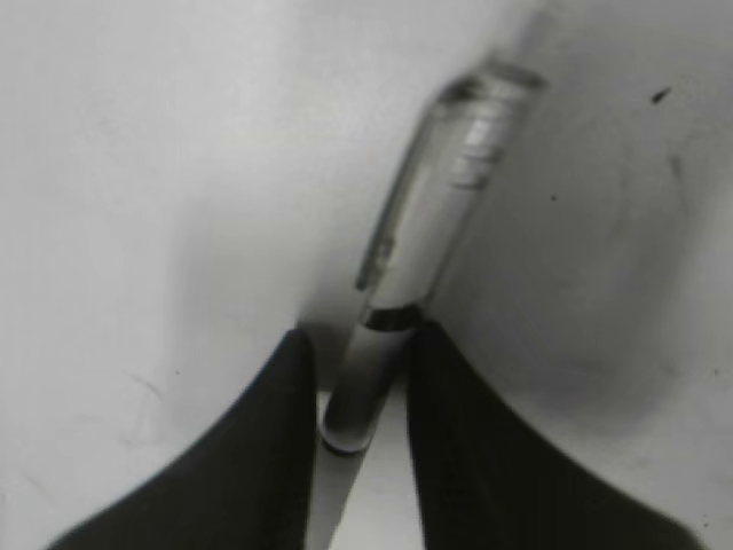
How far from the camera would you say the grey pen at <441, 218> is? 9.4 cm.
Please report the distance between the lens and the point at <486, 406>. 8.7 cm.
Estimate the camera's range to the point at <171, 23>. 9.0 cm.
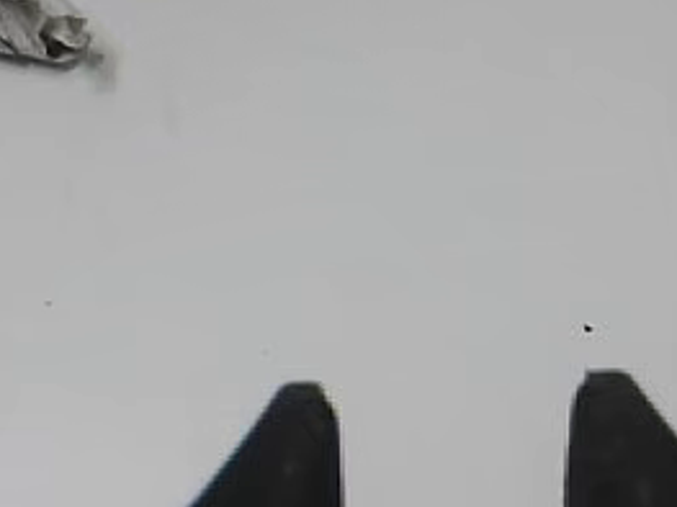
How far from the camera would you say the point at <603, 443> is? 10.1 cm.
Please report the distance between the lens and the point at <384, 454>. 36.3 cm.
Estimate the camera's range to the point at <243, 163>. 42.7 cm.
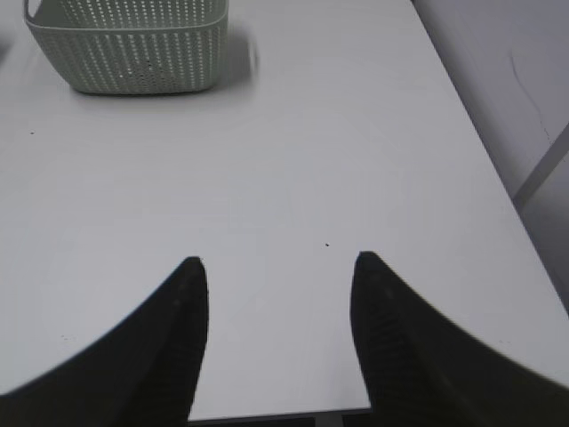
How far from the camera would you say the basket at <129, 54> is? 45.2 cm.
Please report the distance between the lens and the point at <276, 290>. 36.3 cm.
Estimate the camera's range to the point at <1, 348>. 33.0 cm.
